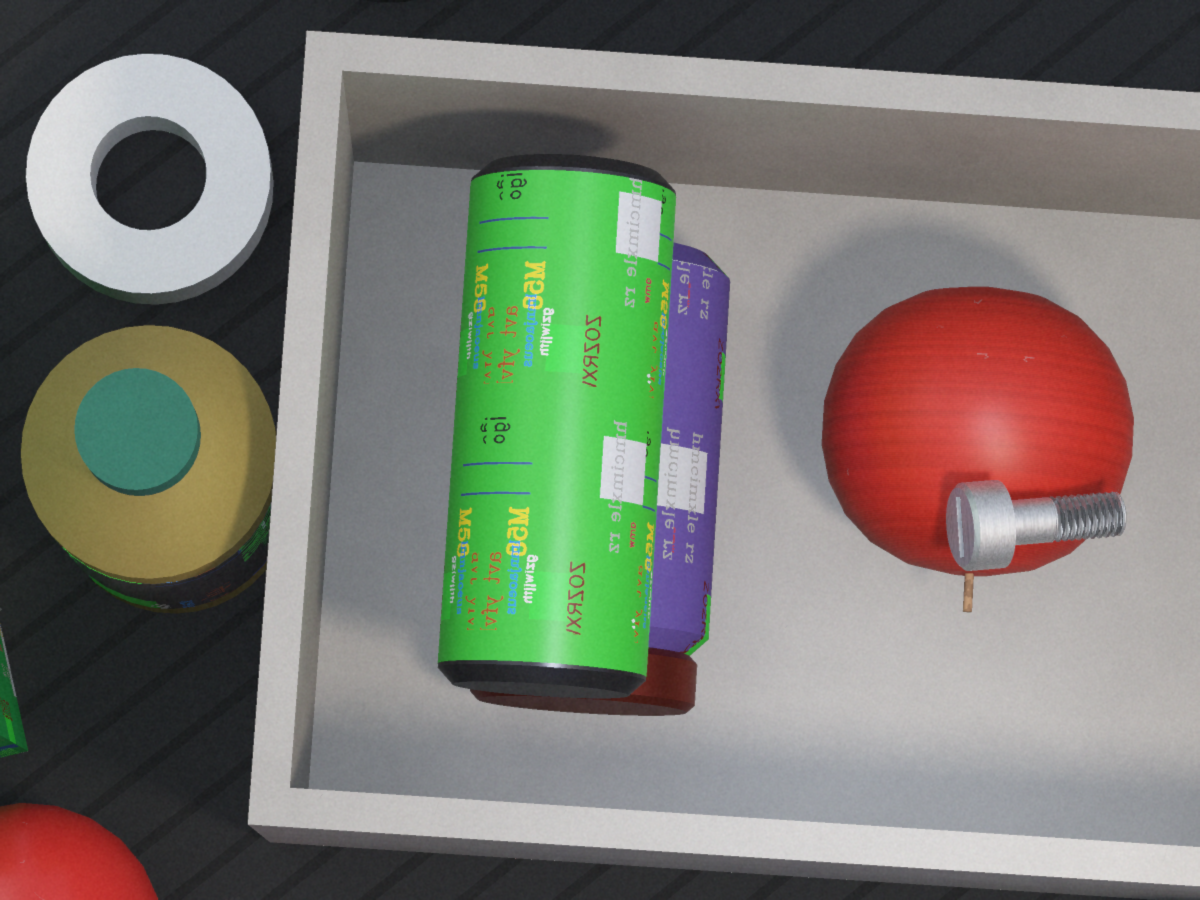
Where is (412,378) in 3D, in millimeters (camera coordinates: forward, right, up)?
(1178, -52, 20)

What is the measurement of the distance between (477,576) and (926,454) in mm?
126

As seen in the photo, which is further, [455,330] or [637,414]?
[455,330]

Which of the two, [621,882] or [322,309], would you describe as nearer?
[322,309]

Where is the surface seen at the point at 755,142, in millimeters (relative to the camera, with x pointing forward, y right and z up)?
(1125, 41, 82)

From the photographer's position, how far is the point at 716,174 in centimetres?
117.1

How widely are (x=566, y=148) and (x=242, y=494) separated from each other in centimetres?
14.7

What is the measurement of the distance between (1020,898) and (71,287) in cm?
31.3

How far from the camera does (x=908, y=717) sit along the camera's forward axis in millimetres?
1171

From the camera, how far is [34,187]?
1166 millimetres

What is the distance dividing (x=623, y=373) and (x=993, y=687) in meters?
0.170

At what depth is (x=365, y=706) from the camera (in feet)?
3.826

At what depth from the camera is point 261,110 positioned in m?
1.190

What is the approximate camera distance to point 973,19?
120.0 cm

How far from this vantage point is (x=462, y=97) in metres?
1.092

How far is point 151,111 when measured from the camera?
116.9cm
